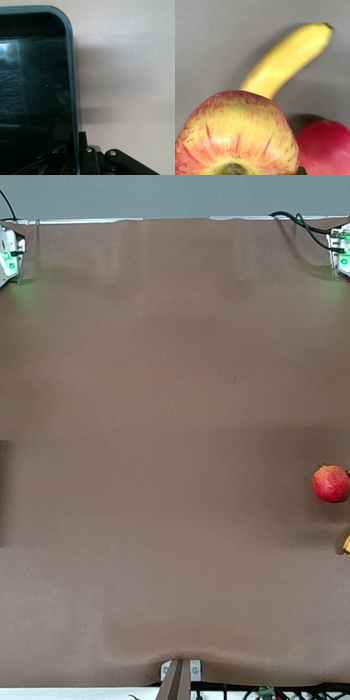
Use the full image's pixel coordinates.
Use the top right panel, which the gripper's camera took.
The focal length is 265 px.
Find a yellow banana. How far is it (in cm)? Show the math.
Pixel: (286, 58)
Endpoints: (274, 46), (297, 72)
Size in pixels = sqrt((297 - 274)**2 + (72 - 46)**2) = 35 px
Physical size ~ 3.9 cm
Distance = focal length * physical size / size in pixels = 265 * 3.9 / 35 = 29.5 cm
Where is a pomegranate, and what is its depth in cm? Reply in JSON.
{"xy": [328, 154], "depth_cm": 28.0}
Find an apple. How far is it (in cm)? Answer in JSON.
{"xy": [234, 161], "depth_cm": 12.7}
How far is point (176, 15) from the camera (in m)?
0.317
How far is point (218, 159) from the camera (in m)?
0.127
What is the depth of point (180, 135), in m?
0.135
